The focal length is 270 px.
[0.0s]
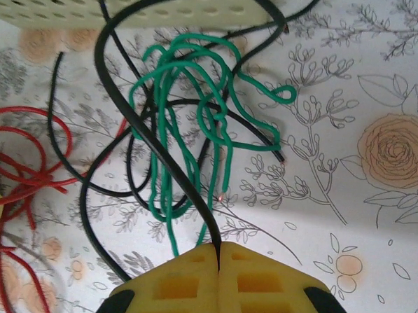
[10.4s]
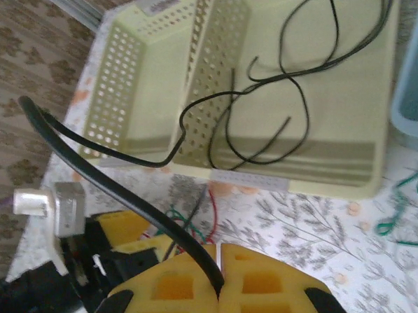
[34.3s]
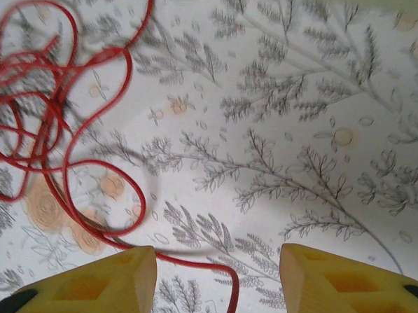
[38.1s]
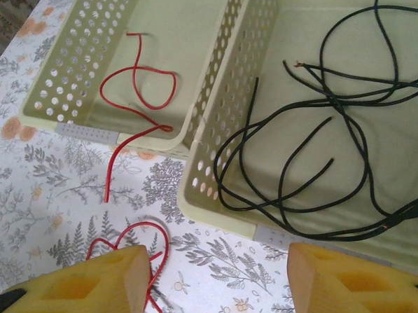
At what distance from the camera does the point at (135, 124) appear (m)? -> 0.349 m
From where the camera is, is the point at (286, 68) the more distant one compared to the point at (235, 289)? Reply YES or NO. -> YES
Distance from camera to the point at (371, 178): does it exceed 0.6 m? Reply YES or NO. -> NO
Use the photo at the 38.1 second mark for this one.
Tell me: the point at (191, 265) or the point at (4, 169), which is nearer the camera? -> The point at (191, 265)
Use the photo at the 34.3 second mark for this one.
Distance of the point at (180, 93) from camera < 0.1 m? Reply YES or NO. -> NO
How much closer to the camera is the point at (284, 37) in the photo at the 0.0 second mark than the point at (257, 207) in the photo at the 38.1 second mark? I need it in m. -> 0.094 m
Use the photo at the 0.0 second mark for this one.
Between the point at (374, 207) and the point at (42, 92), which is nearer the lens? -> The point at (374, 207)
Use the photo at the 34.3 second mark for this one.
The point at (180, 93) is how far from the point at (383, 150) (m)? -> 0.117 m
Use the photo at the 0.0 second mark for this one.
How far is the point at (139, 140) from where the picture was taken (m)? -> 0.184 m
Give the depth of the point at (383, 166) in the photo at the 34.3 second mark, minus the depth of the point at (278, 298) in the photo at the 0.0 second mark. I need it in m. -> 0.078 m
